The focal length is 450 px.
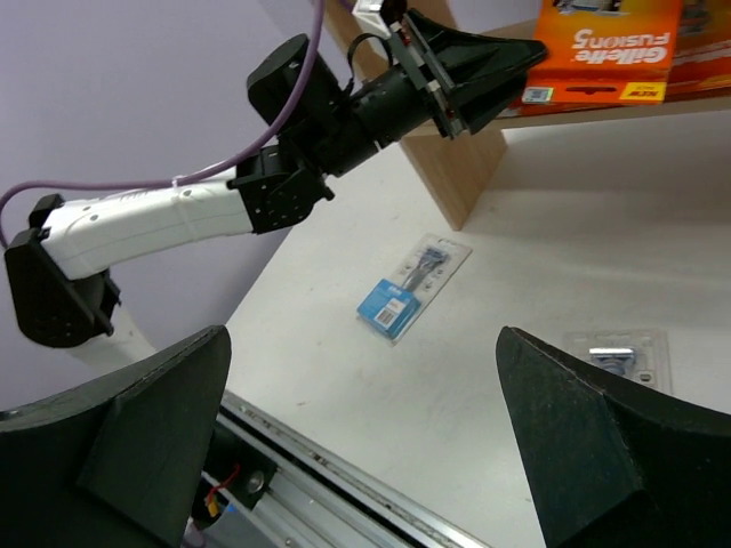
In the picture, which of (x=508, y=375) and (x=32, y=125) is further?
(x=32, y=125)

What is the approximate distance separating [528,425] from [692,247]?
51.9cm

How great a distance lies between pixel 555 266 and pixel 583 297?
6.3cm

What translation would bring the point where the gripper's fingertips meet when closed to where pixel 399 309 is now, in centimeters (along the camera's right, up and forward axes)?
(5.6, -3.7, 51.7)

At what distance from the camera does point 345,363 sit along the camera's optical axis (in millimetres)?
691

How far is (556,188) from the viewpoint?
2.206ft

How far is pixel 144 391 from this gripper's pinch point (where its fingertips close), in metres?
0.071

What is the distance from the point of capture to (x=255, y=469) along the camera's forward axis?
2.119 feet

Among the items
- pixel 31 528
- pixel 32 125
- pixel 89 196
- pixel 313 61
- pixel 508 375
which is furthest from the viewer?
pixel 89 196

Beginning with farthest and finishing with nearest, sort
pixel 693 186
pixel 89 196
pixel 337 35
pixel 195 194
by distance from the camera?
pixel 89 196 > pixel 693 186 > pixel 337 35 > pixel 195 194

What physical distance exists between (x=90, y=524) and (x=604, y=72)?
39.5cm

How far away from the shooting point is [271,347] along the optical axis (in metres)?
0.813

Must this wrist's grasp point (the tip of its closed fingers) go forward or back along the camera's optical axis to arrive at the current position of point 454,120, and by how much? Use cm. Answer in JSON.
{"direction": "forward", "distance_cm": 23.2}

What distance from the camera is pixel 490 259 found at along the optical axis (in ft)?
2.161

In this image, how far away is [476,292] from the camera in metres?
0.637

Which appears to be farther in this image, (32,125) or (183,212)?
(32,125)

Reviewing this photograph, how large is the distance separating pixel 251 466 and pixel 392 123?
524mm

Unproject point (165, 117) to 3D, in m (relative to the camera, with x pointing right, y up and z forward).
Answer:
(-0.374, 0.293, 0.843)

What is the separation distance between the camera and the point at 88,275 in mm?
433

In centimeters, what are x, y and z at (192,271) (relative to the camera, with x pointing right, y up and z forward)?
(-35.1, 0.2, 92.3)

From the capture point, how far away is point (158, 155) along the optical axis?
2.768 ft

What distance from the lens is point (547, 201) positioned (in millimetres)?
667

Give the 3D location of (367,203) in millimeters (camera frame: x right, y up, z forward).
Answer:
(8, 140, 922)

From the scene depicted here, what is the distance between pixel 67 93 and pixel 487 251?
0.722 meters

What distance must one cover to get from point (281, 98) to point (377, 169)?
630mm

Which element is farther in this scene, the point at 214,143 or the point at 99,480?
the point at 214,143

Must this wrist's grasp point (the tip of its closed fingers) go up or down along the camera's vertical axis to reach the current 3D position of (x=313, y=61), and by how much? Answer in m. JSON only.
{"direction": "up", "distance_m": 0.186}
